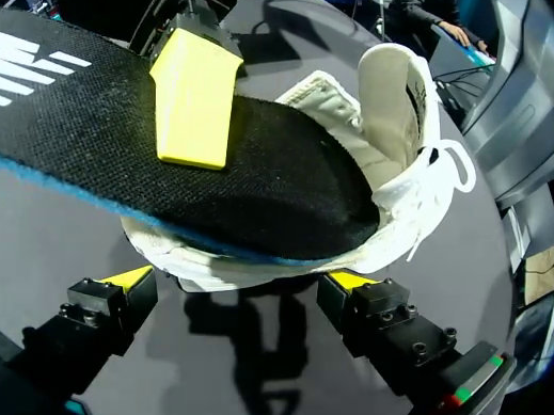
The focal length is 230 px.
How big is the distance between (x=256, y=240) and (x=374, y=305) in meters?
0.05

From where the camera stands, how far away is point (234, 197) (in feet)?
0.21

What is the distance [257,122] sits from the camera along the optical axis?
8.3cm

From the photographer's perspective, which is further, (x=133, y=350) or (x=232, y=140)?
(x=133, y=350)

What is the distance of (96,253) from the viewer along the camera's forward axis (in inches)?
6.75

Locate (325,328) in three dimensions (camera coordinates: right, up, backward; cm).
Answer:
(4.4, -10.4, -17.2)

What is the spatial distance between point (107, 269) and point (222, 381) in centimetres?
15.0

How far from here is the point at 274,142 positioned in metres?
0.09

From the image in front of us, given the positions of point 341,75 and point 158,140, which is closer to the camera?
point 158,140

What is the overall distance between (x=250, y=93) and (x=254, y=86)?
14 millimetres

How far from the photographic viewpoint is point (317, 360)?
0.16 meters

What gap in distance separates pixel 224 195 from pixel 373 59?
8.8 centimetres

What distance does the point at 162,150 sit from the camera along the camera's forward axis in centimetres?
5.0

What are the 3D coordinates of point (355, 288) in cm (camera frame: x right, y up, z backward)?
(3.2, -3.2, -8.1)

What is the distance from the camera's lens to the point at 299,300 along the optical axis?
0.589ft

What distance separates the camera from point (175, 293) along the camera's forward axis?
171 millimetres

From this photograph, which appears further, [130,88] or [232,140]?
[232,140]

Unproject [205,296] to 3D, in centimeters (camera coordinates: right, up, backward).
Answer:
(-5.8, -7.6, -17.4)

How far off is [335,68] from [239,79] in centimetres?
15.1

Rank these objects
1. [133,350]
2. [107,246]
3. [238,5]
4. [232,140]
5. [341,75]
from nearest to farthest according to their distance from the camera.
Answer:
[232,140] → [133,350] → [107,246] → [341,75] → [238,5]

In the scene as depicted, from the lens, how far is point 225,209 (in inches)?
2.39

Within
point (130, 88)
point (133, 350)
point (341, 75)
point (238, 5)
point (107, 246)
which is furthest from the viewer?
point (238, 5)
